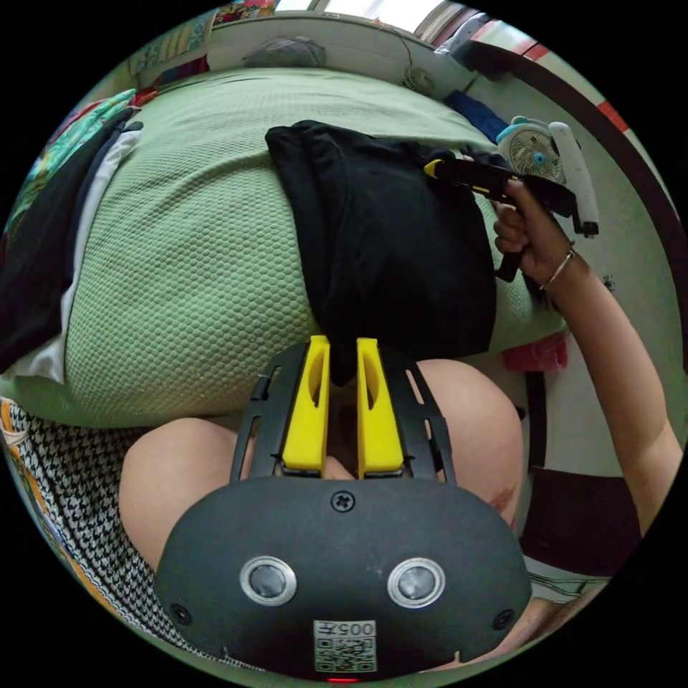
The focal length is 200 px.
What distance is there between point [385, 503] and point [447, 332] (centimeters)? I get 21.3 centimeters.
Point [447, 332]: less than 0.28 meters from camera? Yes.
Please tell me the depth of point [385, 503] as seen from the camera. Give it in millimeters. Point [385, 503] sits about 46 millimeters away.
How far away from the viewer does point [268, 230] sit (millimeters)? 177 millimeters.
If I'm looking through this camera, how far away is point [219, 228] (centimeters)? I'd say 16.4 centimeters.
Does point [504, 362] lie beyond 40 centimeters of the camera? Yes.
